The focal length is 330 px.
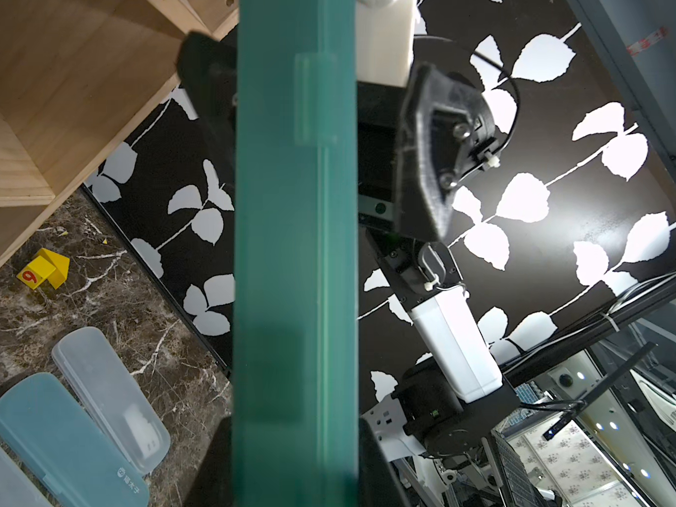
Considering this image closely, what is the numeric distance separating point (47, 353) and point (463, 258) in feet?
2.466

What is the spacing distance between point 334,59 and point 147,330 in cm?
66.0

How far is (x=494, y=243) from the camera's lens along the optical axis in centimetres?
73.4

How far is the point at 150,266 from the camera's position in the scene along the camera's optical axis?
30.15 inches

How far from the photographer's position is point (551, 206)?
71.4cm

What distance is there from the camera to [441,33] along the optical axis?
647 millimetres

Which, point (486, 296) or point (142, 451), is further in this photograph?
point (486, 296)

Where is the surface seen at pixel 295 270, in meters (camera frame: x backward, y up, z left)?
(-0.068, -0.003, 0.009)

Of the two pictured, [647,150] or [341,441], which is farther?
[647,150]

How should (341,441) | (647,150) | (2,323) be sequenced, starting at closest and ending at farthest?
1. (341,441)
2. (2,323)
3. (647,150)

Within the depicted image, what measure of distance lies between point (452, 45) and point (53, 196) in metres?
0.688

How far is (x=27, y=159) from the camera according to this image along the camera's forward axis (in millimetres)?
297

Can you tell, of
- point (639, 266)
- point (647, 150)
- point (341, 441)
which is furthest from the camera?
point (639, 266)

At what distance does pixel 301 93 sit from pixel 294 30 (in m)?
0.013

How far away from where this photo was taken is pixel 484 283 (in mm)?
755

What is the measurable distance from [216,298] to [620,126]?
890 mm

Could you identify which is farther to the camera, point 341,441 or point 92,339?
point 92,339

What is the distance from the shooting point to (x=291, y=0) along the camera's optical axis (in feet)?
0.230

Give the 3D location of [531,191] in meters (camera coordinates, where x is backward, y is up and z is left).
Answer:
(-0.709, 0.118, -0.381)

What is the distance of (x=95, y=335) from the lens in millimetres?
479

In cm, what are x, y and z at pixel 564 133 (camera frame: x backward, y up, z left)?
(-68.2, 21.6, -42.8)

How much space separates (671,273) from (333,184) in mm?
933

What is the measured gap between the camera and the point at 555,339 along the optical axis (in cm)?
77.1
